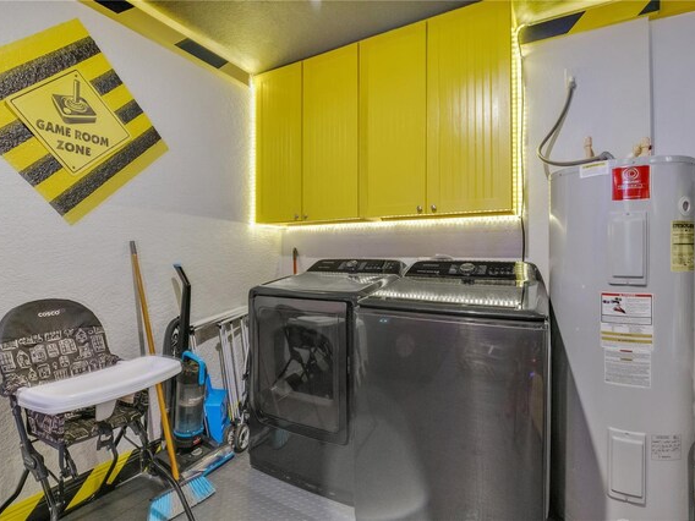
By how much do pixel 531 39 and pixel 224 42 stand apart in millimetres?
2143

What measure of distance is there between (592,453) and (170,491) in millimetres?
2038

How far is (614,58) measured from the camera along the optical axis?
2.07 metres

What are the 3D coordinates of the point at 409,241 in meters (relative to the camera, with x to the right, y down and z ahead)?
(0.47, -0.14, 2.71)

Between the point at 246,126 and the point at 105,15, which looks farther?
the point at 246,126

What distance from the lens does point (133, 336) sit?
6.98 ft

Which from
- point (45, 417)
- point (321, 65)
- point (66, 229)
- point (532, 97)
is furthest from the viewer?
point (321, 65)

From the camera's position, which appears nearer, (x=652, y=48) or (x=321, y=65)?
(x=652, y=48)

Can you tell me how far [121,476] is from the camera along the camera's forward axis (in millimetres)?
2017

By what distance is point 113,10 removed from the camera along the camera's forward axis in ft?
6.76

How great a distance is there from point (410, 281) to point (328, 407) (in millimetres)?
831

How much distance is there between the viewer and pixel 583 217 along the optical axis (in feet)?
5.17

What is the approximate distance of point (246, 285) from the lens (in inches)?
116

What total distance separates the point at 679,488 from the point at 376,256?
2007 millimetres

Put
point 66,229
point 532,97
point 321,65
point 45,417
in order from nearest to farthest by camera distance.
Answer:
point 45,417
point 66,229
point 532,97
point 321,65

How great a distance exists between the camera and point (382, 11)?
7.64ft

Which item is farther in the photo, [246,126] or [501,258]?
[246,126]

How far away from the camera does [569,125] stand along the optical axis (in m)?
2.18

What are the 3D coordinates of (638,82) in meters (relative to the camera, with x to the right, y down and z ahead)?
(1.62, -1.00, 2.02)

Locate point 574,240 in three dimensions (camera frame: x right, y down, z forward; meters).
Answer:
(1.02, -0.09, 1.61)

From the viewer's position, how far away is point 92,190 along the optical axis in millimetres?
1931

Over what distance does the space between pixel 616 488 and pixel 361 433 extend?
3.57 ft

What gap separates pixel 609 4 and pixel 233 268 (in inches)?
118
